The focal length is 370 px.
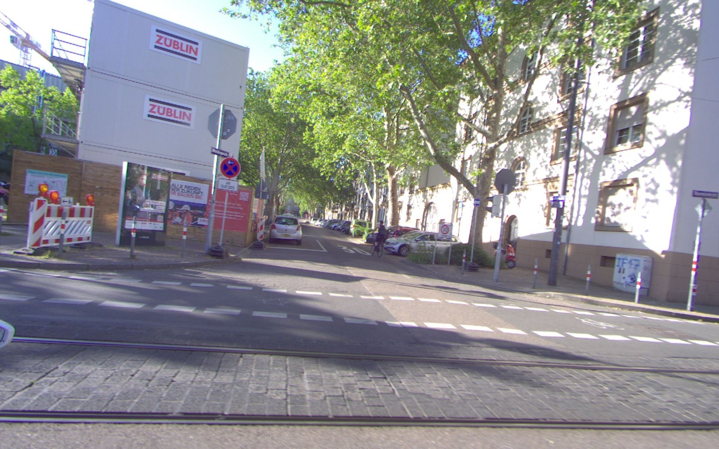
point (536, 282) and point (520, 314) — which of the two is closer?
point (520, 314)

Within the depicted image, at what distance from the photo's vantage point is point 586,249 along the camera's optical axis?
1625cm

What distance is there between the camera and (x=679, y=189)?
12611 mm

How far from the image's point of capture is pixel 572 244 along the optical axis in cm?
1711

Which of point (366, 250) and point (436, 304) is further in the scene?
point (366, 250)

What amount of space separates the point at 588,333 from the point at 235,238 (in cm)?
1301

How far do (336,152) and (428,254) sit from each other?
1052 inches

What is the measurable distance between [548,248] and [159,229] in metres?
17.3

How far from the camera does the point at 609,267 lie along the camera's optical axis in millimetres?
15011

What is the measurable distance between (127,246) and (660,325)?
14.1m

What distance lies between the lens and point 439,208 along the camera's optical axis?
109 ft

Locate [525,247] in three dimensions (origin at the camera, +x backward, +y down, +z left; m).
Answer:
(-20.43, 0.67, -9.12)

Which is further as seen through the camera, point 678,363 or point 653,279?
point 653,279

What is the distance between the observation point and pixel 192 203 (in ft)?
49.7

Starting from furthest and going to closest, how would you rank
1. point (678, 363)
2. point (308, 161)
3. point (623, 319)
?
point (308, 161)
point (623, 319)
point (678, 363)

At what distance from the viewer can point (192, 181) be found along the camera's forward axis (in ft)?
49.6

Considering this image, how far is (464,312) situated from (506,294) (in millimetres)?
4141

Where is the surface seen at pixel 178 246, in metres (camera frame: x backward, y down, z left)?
(-12.79, 0.39, 6.33)

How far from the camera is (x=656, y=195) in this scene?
13387 millimetres

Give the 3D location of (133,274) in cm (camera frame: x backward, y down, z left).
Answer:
(-775, 80, 478)

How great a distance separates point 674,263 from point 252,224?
661 inches

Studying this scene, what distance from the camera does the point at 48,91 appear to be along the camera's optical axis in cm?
3454

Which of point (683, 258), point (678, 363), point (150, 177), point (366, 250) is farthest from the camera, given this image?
point (366, 250)
